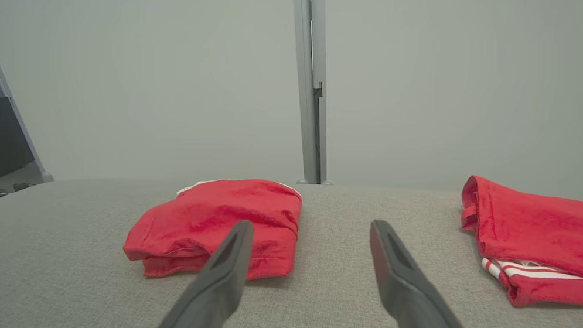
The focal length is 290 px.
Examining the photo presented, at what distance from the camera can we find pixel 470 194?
1.136ft

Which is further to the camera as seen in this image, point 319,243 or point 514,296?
point 319,243

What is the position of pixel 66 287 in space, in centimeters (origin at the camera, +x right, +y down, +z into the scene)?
(-21.7, 11.9, 27.0)

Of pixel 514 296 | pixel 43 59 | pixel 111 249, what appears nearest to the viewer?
pixel 514 296

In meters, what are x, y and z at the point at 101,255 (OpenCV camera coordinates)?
(-0.210, 0.101, 0.315)

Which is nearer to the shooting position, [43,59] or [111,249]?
[111,249]

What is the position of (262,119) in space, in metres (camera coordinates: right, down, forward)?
(-0.078, -0.120, 0.817)

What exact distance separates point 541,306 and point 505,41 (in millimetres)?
599

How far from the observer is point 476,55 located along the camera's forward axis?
62.9cm

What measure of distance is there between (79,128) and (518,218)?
1160 millimetres

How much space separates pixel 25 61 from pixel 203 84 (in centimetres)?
58.7

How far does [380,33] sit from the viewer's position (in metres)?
0.67

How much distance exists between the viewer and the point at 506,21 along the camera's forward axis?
595 millimetres

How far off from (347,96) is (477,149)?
0.34m

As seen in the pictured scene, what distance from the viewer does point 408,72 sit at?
0.68 meters

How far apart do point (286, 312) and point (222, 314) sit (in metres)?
0.17

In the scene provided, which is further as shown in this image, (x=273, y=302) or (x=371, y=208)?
(x=371, y=208)

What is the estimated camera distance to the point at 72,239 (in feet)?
1.16

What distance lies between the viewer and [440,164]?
0.72 meters

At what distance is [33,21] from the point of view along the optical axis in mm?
874

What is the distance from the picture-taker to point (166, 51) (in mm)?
815

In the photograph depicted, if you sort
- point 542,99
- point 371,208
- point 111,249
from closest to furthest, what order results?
point 111,249 → point 371,208 → point 542,99
